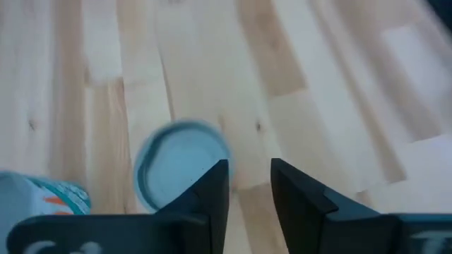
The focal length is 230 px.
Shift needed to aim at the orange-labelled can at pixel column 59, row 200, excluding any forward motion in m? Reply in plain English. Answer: Translate 0.136 m left and 0.052 m down.
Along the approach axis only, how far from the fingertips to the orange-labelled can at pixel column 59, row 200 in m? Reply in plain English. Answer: The orange-labelled can at pixel column 59, row 200 is 0.043 m ahead.
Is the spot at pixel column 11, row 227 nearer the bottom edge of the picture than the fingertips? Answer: Yes.
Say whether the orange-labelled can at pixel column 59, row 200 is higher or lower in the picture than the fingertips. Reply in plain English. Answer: The orange-labelled can at pixel column 59, row 200 is lower in the picture.
